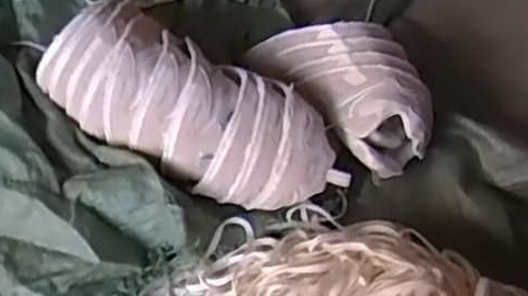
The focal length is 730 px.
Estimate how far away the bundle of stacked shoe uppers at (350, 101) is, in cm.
100.9
